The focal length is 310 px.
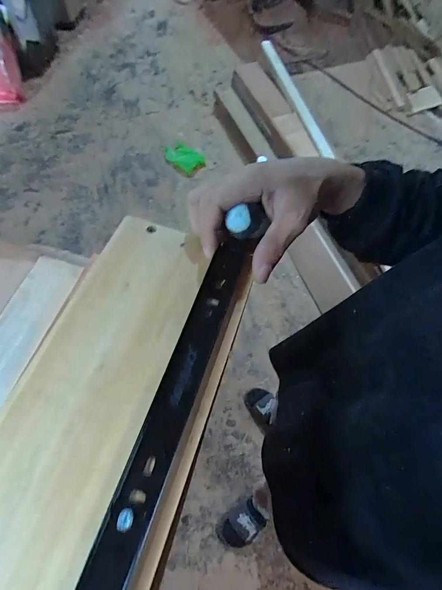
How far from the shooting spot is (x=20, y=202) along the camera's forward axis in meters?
1.55

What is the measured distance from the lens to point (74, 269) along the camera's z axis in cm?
49.9

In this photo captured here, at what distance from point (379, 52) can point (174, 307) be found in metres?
2.77

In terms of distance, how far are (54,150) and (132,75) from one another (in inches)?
29.92

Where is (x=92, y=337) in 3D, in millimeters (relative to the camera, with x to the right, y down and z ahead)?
(-88, 29, 214)

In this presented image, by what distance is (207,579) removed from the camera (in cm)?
98.7

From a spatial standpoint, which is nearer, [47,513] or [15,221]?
[47,513]

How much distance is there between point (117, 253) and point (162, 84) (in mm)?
2306

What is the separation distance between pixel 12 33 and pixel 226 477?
9.079 feet

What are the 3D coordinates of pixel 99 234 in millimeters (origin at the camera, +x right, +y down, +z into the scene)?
(-571, -287, 1467)

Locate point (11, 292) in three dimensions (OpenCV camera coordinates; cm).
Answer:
(-31.8, -0.4, 47.3)

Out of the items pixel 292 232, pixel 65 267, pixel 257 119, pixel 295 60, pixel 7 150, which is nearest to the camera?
pixel 292 232

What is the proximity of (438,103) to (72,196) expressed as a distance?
7.725 ft

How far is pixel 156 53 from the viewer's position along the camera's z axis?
7.072 feet

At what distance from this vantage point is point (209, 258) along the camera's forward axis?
24.2cm

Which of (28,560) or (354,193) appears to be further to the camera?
(354,193)

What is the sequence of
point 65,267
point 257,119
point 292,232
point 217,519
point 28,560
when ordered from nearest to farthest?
1. point 28,560
2. point 292,232
3. point 65,267
4. point 217,519
5. point 257,119

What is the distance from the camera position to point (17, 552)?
15.9 centimetres

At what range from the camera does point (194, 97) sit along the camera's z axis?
190.0 centimetres

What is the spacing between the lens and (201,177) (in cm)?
167.5

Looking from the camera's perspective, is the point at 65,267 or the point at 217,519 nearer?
the point at 65,267

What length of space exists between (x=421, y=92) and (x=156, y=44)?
1840mm

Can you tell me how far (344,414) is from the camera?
1.000 ft
